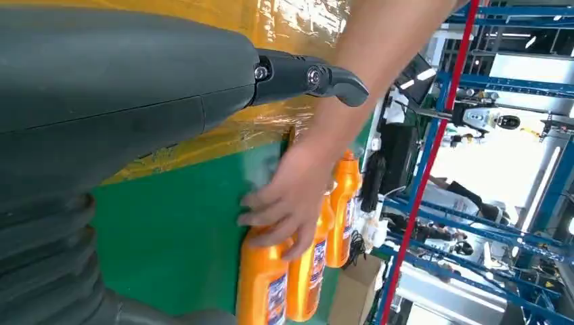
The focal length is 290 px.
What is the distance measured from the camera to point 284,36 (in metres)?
0.37

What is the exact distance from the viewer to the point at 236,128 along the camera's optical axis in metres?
0.34

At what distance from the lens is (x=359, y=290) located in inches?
37.92

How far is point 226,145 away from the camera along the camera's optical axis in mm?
331

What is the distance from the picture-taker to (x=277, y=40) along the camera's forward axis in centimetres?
36.2

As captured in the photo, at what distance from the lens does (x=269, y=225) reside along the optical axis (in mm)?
389

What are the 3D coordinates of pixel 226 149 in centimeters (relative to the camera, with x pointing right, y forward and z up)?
(-7.4, 33.3, 1.6)

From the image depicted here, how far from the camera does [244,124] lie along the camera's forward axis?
349 millimetres

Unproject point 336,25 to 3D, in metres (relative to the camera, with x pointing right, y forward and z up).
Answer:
(0.075, 0.482, 0.231)

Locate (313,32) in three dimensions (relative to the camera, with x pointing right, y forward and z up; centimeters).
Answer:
(3.3, 42.9, 19.5)

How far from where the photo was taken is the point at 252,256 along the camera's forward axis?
0.39m

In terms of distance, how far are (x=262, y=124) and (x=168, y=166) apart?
0.481ft

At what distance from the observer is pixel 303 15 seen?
394 millimetres

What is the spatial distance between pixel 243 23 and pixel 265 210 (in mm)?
220
